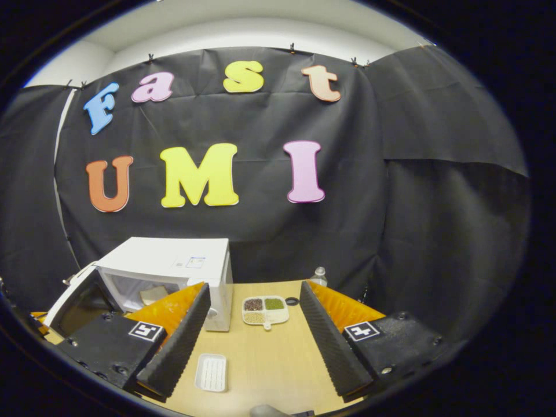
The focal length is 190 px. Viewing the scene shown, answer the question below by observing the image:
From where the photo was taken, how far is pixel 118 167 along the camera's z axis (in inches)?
25.69

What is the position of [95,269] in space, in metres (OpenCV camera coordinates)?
(-0.528, 0.206, 0.319)

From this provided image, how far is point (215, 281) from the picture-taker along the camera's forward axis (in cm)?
39.9

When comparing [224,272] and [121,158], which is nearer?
[224,272]

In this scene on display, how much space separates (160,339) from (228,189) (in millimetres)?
790

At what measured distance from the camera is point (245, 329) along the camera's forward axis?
1.563ft

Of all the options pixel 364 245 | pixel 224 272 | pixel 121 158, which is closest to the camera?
pixel 224 272

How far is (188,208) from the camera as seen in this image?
784mm

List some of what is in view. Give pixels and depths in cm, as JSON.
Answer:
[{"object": "sectioned dish", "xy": [265, 310], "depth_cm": 56.8}]

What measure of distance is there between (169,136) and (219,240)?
596 mm

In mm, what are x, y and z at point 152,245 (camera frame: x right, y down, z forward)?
(-451, 155, 554)

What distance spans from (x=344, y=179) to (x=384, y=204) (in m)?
0.268

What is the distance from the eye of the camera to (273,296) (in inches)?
25.48

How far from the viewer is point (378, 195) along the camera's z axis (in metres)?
0.843

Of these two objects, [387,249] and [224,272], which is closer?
[224,272]

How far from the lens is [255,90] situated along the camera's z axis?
736 mm

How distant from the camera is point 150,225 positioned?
29.22 inches

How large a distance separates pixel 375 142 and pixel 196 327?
3.356 ft
